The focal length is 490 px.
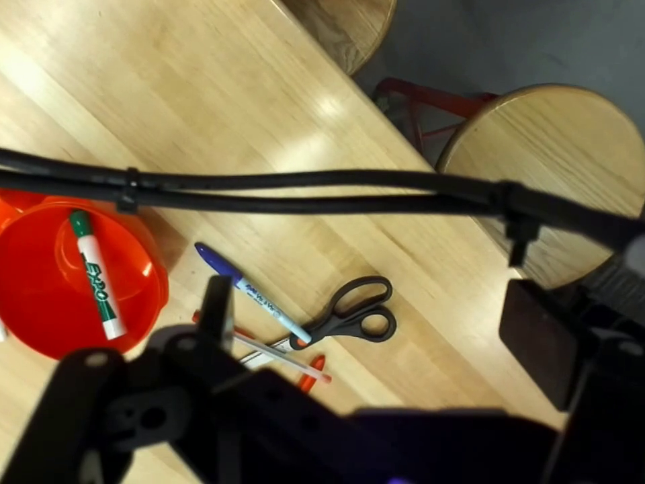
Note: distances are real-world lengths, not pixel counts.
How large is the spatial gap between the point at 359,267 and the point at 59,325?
279mm

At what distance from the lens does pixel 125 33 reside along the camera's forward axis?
0.392 metres

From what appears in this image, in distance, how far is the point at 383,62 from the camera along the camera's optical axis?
4.699 feet

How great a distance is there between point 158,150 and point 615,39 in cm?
149.7

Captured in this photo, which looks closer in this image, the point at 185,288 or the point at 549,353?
the point at 549,353

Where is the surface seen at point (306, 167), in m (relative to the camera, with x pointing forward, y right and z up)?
(0.441, -0.015, 0.066)

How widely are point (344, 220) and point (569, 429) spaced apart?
0.378 m

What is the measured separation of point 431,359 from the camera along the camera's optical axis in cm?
51.4

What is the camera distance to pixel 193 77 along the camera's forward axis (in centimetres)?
40.8

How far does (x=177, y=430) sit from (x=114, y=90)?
370 millimetres

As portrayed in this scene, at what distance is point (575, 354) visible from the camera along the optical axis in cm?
13.0

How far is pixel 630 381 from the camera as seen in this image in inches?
4.05

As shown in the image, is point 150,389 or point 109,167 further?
point 109,167

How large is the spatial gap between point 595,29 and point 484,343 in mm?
1310

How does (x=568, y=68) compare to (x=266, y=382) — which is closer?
(x=266, y=382)

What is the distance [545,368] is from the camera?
0.141 meters

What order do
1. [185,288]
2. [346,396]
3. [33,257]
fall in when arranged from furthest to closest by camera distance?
[346,396] > [185,288] > [33,257]

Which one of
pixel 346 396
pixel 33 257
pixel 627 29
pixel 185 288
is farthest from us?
pixel 627 29

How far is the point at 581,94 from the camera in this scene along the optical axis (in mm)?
784

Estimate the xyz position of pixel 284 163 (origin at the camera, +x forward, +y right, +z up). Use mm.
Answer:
(438, -34, 70)

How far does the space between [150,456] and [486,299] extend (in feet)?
1.292

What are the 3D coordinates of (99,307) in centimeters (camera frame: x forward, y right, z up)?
(41.5, -19.4, -5.7)

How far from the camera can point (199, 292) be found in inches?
18.54
